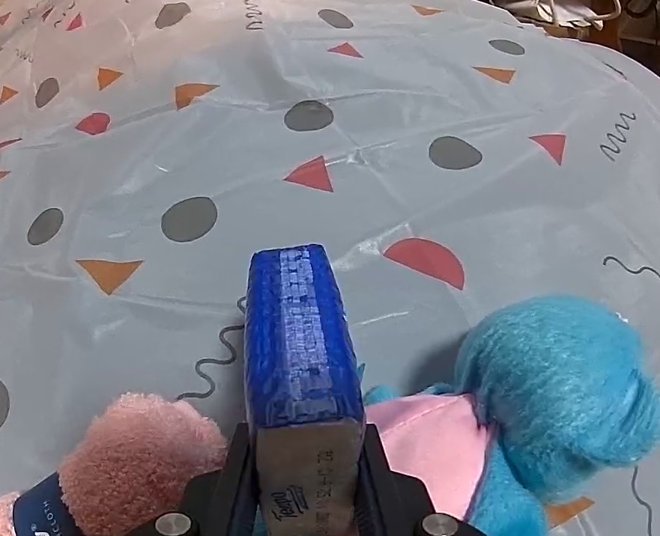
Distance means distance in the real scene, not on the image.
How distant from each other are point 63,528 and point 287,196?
18.6 centimetres

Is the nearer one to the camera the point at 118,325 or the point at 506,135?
the point at 118,325

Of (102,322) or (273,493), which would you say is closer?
(273,493)

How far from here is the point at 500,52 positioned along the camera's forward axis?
334 millimetres

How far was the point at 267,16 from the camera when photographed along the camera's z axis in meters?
0.32

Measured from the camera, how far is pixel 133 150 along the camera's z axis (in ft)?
0.88

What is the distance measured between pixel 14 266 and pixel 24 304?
33 millimetres

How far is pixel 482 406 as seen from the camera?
0.12 metres

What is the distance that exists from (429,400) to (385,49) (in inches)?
11.29

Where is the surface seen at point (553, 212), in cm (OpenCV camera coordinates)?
(12.0, -3.2, 22.7)

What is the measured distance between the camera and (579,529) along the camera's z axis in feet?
0.44

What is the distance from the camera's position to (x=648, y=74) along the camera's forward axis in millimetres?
333

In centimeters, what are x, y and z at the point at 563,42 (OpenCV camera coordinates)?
(21.9, -21.6, 35.4)

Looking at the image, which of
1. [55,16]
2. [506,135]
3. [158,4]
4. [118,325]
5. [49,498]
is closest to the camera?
[49,498]

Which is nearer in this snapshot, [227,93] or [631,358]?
[631,358]

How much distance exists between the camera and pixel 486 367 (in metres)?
0.12

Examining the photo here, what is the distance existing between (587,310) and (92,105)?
1.150 feet

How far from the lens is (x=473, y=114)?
27.8 cm

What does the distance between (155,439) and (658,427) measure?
0.488ft

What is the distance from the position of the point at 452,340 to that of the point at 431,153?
11.9 centimetres

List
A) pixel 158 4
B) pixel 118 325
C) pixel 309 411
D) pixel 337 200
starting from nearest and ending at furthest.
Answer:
pixel 309 411 → pixel 118 325 → pixel 337 200 → pixel 158 4

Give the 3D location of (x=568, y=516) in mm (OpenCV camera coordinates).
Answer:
(92, 90, 137)

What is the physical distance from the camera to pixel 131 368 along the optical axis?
0.18m
